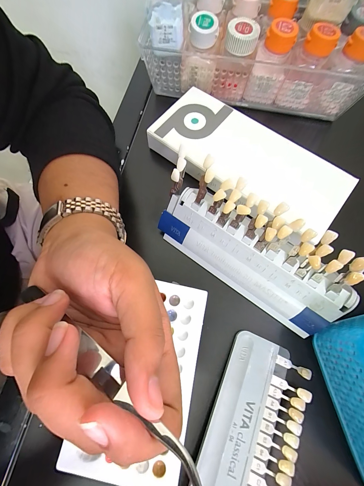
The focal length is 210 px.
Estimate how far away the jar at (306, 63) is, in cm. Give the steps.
Endpoints: (327, 22), (287, 108)
True size ~ 11.0 cm
Apparent size = sqrt((327 - 287)**2 + (108 - 22)**2) = 95 px
Distance from the camera = focal length * true size / apparent size = 210 * 11.0 / 95 = 24.3 cm
